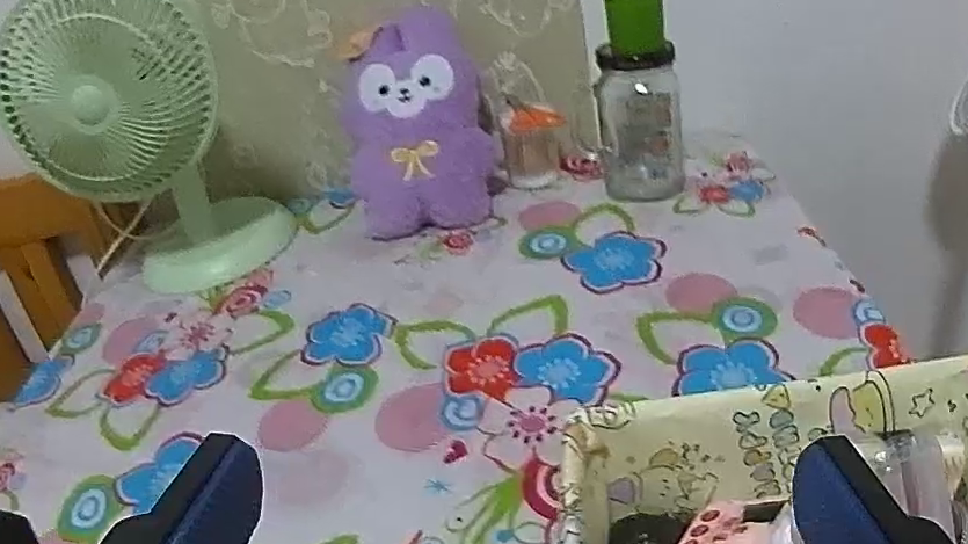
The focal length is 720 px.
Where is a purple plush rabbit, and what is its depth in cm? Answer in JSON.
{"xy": [424, 157], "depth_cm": 64.5}
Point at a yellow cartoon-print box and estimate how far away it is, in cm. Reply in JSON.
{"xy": [676, 455], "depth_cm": 29.3}
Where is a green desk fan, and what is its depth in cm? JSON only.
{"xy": [109, 93], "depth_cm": 49.5}
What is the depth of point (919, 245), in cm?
87.6
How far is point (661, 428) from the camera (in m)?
0.287
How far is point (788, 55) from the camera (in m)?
0.746
